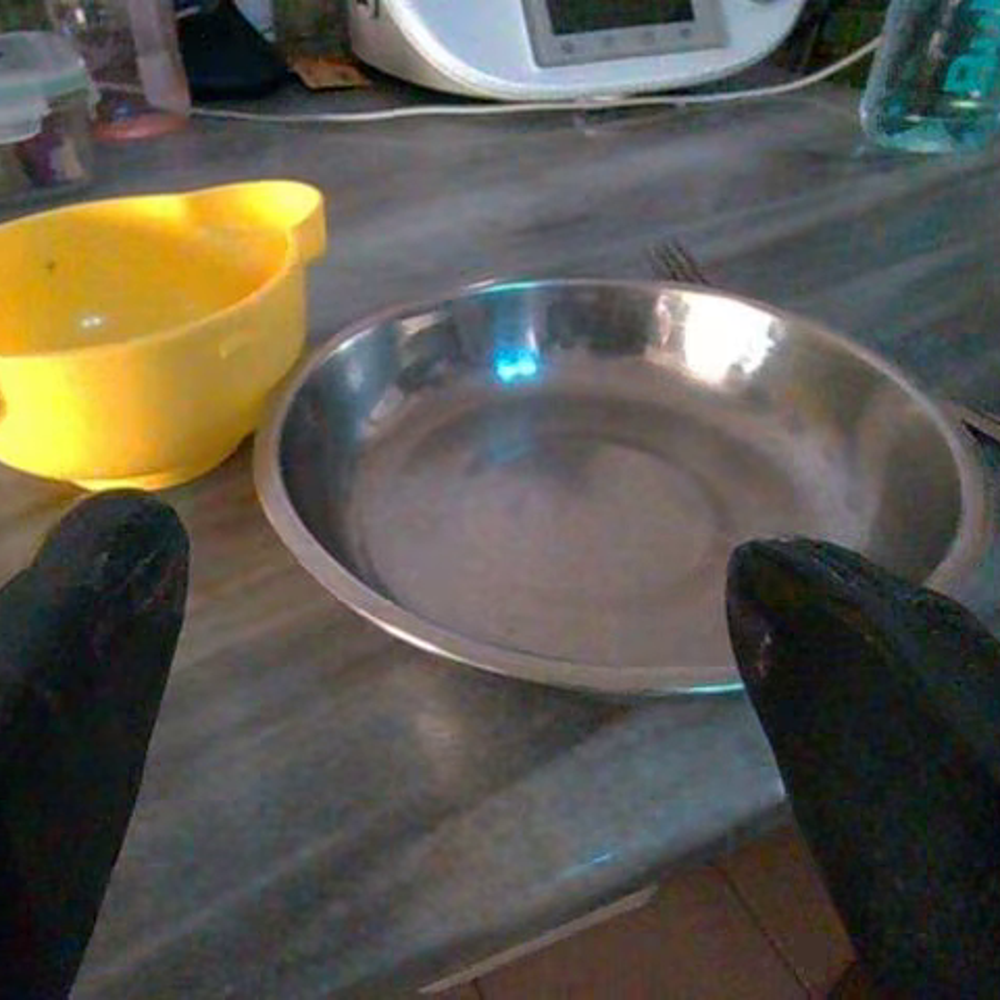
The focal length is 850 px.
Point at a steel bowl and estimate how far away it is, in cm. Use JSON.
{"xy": [521, 469], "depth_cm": 23.2}
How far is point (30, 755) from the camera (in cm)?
6.3
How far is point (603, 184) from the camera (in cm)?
41.6
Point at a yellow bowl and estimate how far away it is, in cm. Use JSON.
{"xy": [7, 328], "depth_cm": 25.0}
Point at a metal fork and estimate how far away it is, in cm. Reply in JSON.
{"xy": [673, 261], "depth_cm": 33.8}
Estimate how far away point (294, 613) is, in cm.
19.4
